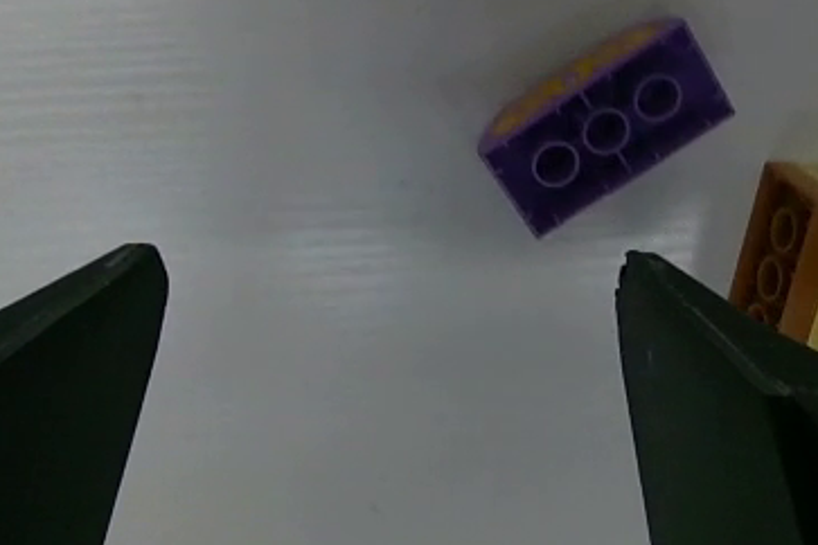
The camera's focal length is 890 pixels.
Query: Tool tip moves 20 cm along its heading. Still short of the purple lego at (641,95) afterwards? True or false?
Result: false
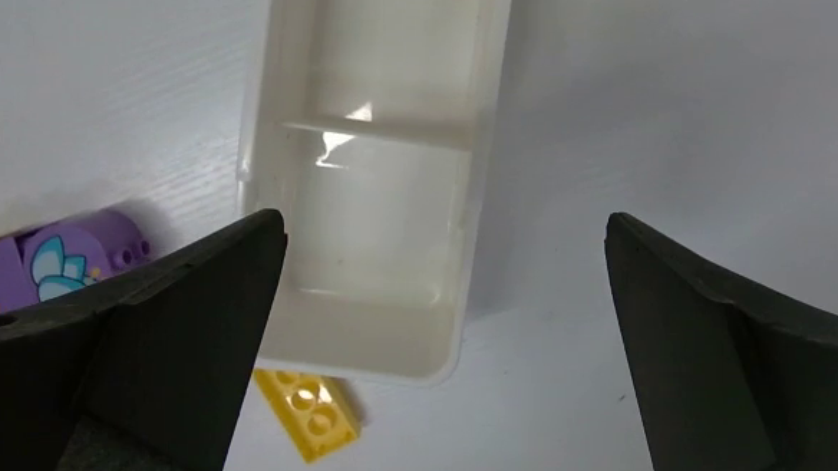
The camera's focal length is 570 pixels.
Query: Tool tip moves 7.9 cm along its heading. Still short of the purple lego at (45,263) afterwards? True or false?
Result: false
